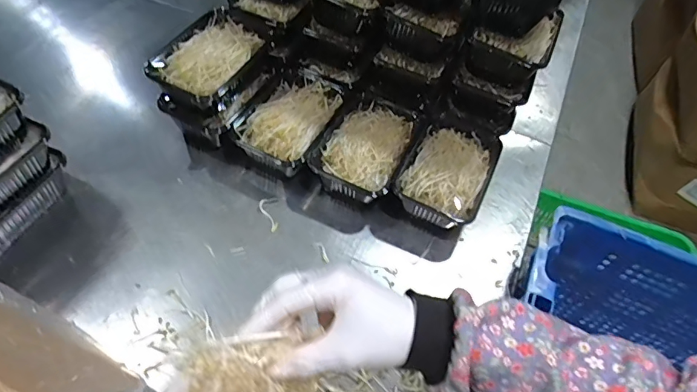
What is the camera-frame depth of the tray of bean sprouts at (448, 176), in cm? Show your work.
Edges: (475, 130), (436, 225)
Real size across the view: about 15.6 cm
Size in pixels = sqrt((475 - 436)^2 + (225 - 130)^2) = 103 px
Focal length: about 470 px
Distance = focal length * real size / size in pixels = 470 * 15.6 / 103 = 71.2 cm
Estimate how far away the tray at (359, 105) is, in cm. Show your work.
Edges: (388, 101), (336, 193)
Real size across the view: about 16.2 cm
Size in pixels = sqrt((388 - 336)^2 + (193 - 101)^2) = 106 px
Distance = focal length * real size / size in pixels = 470 * 16.2 / 106 = 71.8 cm
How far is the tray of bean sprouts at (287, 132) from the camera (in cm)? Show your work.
Edges: (315, 75), (256, 160)
Real size across the view: about 16.3 cm
Size in pixels = sqrt((315 - 256)^2 + (160 - 75)^2) = 103 px
Distance = focal length * real size / size in pixels = 470 * 16.3 / 103 = 74.4 cm
